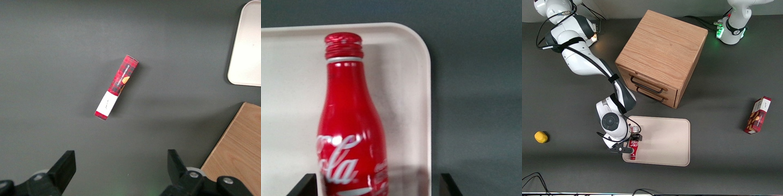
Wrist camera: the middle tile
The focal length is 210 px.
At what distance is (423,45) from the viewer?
17.4cm

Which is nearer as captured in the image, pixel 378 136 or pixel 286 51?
pixel 378 136

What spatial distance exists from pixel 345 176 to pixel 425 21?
138 millimetres

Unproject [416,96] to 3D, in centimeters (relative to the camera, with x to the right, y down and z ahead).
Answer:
(2.2, -0.1, 17.9)

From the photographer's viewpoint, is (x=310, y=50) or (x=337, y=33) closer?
(x=337, y=33)

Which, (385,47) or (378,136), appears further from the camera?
(385,47)

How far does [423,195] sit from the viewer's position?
0.590 ft

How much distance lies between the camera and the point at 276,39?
7.24 inches

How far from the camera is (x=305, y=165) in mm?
184

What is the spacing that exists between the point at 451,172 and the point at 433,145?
0.095 ft

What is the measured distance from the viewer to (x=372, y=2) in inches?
7.16

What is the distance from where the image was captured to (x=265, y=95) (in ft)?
0.61

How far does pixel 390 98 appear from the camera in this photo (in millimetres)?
180

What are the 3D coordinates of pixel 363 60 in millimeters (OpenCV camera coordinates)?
(-24, -33, 181)

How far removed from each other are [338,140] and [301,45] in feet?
0.33

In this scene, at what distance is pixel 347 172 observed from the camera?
0.439 feet

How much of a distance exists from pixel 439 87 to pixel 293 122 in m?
0.13

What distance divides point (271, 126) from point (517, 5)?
0.783ft

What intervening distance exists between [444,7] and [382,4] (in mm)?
53

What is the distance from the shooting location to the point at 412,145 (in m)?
0.18

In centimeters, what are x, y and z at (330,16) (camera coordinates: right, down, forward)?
(-5.3, -7.1, 18.3)
